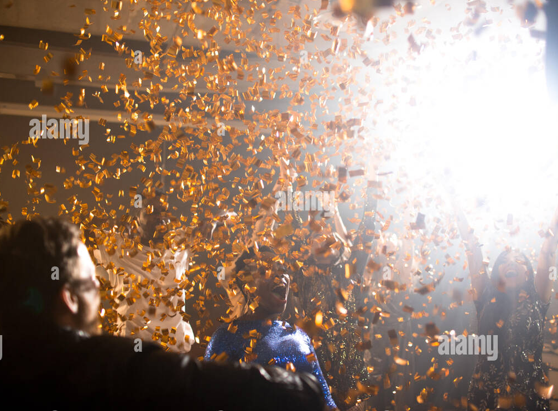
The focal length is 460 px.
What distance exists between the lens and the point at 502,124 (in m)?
3.52

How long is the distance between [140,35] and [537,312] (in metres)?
4.81

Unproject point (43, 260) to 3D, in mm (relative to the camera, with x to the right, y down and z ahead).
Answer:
(-547, 128, 1091)

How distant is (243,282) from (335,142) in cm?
263

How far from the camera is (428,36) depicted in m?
4.46

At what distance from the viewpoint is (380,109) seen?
5.27 m

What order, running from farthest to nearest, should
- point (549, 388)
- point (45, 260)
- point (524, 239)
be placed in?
point (524, 239) → point (549, 388) → point (45, 260)

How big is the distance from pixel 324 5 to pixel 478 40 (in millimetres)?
2308

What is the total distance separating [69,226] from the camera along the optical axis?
1.18 meters

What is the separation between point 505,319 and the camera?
2.51 metres

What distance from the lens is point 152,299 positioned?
9.37 feet

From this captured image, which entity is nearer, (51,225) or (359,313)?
(51,225)

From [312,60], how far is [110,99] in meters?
2.71

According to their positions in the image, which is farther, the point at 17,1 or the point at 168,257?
the point at 17,1

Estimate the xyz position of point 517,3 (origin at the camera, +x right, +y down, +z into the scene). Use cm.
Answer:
(204, -173, 388)

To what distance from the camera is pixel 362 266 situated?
9.93 feet

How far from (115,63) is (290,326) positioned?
14.5 feet

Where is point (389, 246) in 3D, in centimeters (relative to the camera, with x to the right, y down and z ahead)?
(96, 35, 389)

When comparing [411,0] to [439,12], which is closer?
[411,0]

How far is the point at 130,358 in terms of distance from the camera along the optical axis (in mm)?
953

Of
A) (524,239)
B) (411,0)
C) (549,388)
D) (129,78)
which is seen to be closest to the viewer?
(549,388)

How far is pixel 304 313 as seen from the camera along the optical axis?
276 centimetres

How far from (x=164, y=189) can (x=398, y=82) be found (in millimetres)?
3457
